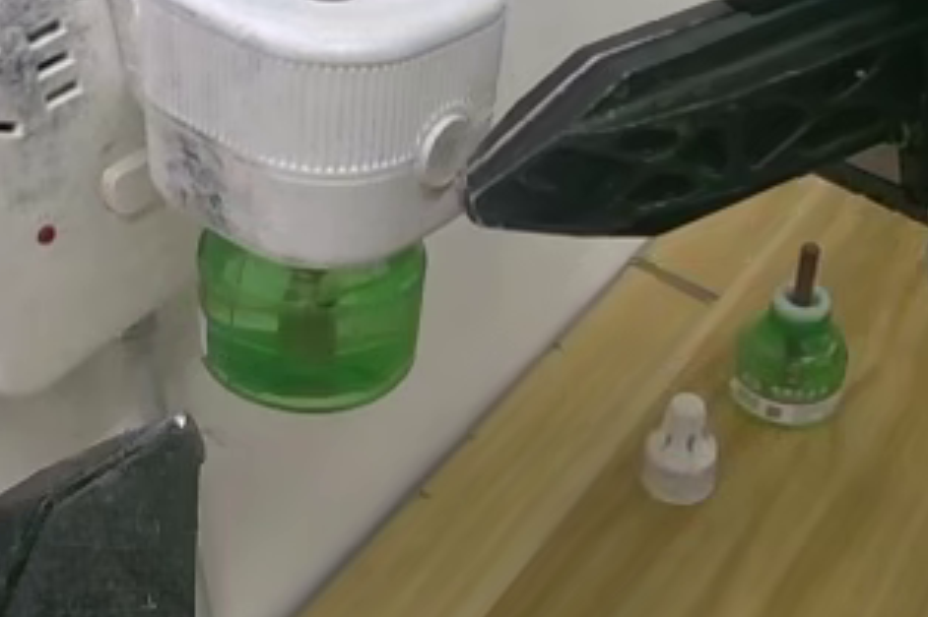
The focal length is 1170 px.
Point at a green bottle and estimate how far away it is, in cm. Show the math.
Position in the image: (793, 355)
Edge pixels: (743, 336), (843, 336)
Apparent span = 843 - 743 = 100 px
Actual span ~ 4.3 cm
Distance from the camera = focal length * actual span / apparent span = 1170 * 4.3 / 100 = 50.3 cm
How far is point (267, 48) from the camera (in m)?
0.169
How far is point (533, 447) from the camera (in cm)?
47.9
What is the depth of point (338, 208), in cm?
18.2
